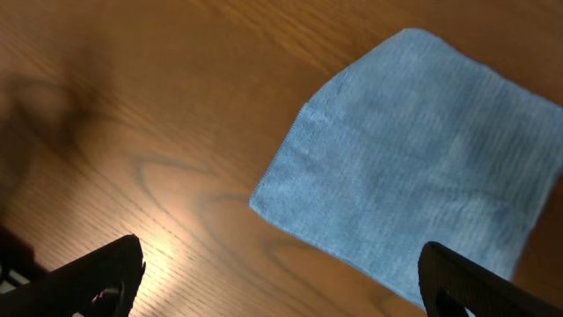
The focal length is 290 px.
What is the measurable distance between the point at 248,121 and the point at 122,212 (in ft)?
0.619

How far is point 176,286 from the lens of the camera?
13.01 inches

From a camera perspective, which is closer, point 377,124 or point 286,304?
point 286,304

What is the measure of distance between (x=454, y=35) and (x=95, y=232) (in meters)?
0.513

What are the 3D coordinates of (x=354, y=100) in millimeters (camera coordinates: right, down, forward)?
(95, -71, 357)

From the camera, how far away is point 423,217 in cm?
33.7

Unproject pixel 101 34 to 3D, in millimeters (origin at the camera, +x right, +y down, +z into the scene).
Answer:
(-235, -162, 374)

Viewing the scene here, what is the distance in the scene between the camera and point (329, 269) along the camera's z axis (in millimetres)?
331

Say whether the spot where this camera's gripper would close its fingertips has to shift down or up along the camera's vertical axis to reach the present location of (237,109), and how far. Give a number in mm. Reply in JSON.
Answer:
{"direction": "up", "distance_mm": 94}

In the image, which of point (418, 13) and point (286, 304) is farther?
point (418, 13)

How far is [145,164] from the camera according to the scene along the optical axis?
35.1cm

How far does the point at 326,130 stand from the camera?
1.158 feet

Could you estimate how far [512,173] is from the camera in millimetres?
342

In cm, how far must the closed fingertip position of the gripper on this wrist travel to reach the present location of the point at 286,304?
26.7

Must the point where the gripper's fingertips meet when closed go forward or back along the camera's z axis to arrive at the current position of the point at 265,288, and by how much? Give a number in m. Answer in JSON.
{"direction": "forward", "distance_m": 0.234}

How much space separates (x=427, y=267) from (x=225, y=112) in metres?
0.305

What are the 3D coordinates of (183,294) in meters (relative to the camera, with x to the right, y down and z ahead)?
(-0.111, 0.159, 0.329)

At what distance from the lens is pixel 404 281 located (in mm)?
327

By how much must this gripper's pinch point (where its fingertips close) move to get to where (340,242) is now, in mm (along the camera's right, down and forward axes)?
(73, 65, 239)

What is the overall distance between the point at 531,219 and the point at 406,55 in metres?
0.247

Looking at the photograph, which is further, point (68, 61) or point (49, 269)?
point (68, 61)

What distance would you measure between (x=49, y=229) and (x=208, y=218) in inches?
7.66

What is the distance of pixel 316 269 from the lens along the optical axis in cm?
33.1

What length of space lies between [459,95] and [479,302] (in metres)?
0.358

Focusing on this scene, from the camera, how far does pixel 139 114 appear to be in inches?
14.15
